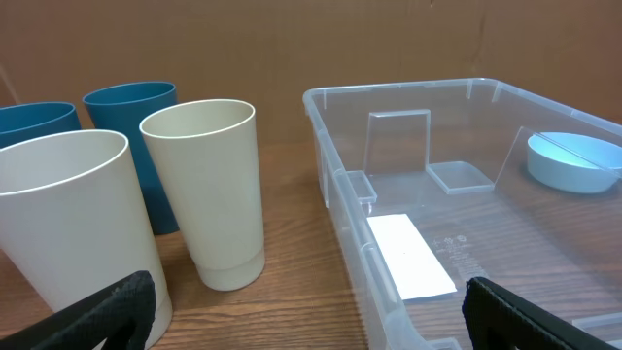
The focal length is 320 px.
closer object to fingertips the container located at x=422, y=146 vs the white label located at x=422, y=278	The white label.
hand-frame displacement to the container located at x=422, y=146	Right 6.4 inches / down 3.7 inches / forward 14.5 inches.
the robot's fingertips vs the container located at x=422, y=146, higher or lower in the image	Lower.
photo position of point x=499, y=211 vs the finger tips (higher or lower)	Higher.
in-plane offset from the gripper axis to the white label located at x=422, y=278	Right 4.2 inches / down 5.9 inches.
